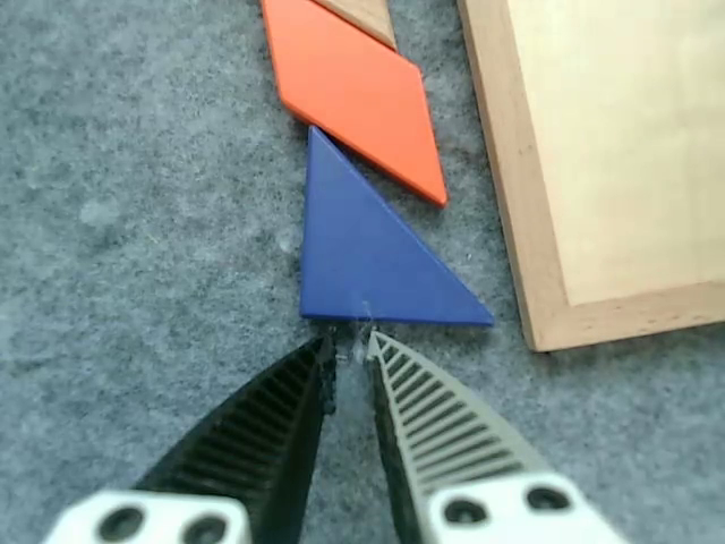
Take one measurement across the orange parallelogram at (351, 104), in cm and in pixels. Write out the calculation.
Physical size ≈ 2.5 cm
Opposite edges: (332, 135), (388, 48)
Size in the image = √((388 − 332)² + (135 − 48)²) = 103 px
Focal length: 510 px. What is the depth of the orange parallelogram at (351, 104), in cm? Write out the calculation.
Depth = focal length × physical size ÷ size in the image = 510 × 2.5 ÷ 103 = 12.4 cm
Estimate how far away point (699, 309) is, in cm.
11.8
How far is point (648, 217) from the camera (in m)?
0.126
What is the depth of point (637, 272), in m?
0.126
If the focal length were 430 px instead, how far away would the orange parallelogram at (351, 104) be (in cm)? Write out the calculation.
Depth = focal length × physical size ÷ size in the image = 430 × 2.5 ÷ 103 = 10.4 cm
